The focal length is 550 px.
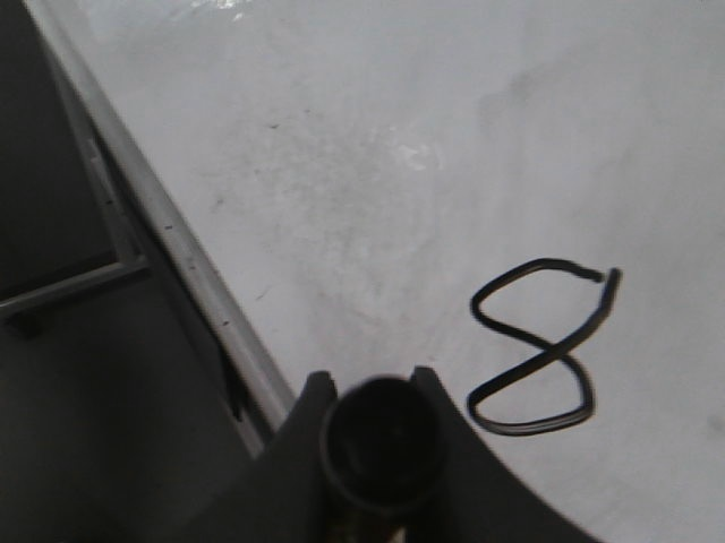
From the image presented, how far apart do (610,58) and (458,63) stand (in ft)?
0.208

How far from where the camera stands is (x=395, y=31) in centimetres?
26.8

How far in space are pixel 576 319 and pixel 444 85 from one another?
11.7 cm

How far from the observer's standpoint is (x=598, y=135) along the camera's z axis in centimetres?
20.9

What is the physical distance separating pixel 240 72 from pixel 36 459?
3.754ft

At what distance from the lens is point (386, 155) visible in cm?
26.2

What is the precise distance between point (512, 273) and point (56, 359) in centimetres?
128.3

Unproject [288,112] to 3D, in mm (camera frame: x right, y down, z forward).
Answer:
(-43, -80, 300)

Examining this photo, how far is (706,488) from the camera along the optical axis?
0.178 metres

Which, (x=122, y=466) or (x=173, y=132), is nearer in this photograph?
(x=173, y=132)

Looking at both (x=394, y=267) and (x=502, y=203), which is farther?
(x=394, y=267)

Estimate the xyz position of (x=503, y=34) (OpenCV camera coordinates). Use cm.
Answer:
(5.8, -9.5, 23.6)

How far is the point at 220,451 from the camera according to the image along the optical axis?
3.478ft

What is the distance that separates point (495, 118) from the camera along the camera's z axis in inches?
9.18

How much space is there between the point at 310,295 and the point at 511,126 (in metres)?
0.124

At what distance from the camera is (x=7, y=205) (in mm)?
1009

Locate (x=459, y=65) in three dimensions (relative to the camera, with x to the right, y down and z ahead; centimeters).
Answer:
(4.1, -8.6, 24.6)

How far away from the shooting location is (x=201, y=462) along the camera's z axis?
1064mm

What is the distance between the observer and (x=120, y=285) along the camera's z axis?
1292 mm

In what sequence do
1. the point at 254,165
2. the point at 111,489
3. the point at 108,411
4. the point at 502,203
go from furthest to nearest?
the point at 108,411 → the point at 111,489 → the point at 254,165 → the point at 502,203

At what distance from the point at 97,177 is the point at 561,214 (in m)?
1.030

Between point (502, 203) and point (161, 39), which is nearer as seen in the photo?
point (502, 203)

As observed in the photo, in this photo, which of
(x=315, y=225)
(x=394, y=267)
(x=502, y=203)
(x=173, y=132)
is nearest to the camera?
(x=502, y=203)
